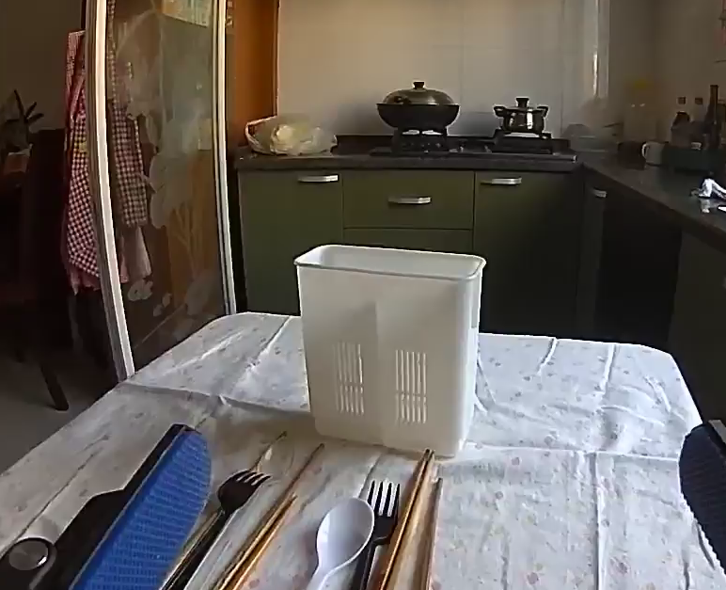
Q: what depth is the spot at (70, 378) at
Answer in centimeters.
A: From where the picture was taken, the spot at (70, 378) is about 211.2 centimeters away.
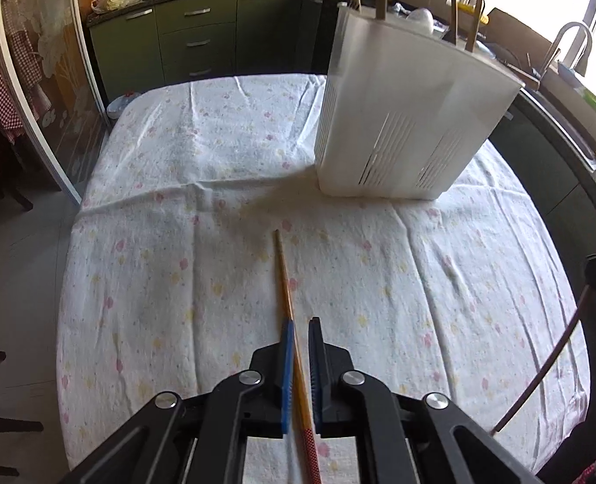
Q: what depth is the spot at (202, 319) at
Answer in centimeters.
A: From where the picture was taken, the spot at (202, 319) is about 16.8 centimeters away.
